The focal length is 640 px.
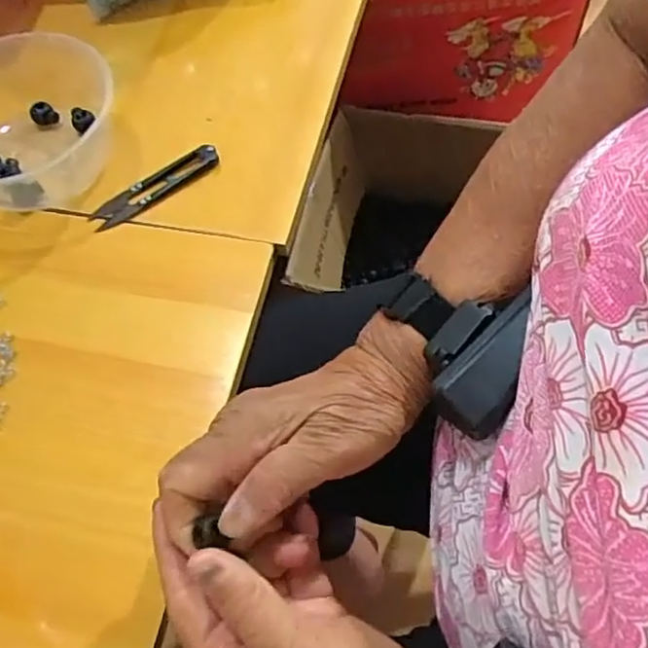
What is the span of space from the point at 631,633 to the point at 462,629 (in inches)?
5.23

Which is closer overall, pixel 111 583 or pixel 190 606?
pixel 190 606

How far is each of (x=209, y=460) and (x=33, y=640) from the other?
157mm

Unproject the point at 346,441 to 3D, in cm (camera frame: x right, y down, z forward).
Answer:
(1.0, 5.1, 28.0)

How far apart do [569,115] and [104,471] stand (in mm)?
314

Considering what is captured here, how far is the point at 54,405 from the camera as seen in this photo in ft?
1.307

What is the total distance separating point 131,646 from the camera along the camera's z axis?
1.091 ft

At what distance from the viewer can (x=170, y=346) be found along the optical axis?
41.1 centimetres

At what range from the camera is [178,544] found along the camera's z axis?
0.955 ft

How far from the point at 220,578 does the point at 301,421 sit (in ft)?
0.238

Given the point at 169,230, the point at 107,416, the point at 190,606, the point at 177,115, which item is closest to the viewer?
the point at 190,606

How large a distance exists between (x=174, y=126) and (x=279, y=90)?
111 millimetres

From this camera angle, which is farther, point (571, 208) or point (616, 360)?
point (571, 208)

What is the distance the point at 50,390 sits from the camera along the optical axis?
403 millimetres

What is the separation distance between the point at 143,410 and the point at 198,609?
0.142 m

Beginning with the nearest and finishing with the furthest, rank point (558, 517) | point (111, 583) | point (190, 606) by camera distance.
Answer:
point (558, 517) → point (190, 606) → point (111, 583)

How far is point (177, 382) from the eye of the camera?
0.399 m

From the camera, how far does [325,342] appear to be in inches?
16.76

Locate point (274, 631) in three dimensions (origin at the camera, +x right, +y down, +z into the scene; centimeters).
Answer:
(-1.9, 12.2, 25.4)

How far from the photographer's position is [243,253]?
44.3 cm

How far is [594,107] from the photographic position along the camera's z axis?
0.287 metres

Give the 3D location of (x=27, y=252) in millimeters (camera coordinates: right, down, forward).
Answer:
(-206, -50, 447)

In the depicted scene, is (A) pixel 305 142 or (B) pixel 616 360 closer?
(B) pixel 616 360
